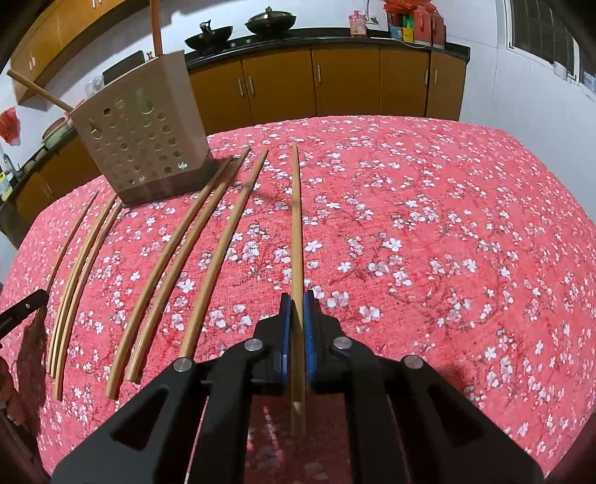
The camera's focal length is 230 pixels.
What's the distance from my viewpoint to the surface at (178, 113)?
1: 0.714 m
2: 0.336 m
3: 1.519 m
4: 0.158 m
4
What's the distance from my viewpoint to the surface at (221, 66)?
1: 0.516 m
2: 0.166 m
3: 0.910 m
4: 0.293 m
3
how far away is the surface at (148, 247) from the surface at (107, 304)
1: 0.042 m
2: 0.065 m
2
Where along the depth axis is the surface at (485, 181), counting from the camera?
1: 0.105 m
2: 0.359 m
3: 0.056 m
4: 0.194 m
4
